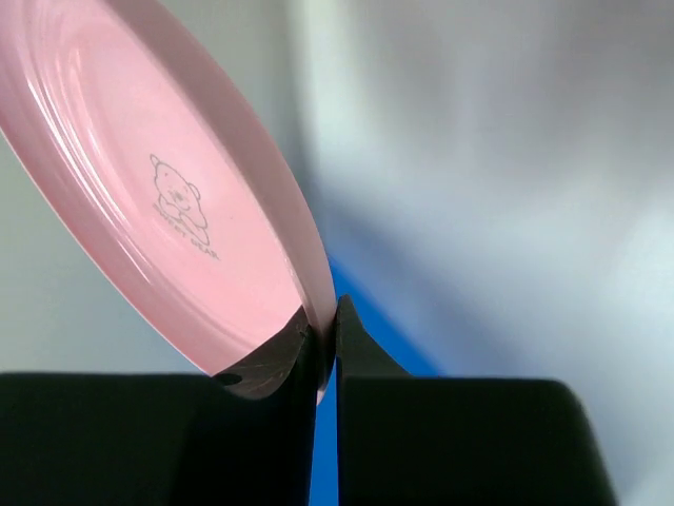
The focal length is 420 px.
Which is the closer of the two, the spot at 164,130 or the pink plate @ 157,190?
the spot at 164,130
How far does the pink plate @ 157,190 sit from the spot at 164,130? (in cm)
about 4.2 cm
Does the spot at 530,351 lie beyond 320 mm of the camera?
no
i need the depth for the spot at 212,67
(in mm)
about 97 mm
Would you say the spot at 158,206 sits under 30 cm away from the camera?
yes
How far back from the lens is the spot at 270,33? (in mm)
about 367 mm
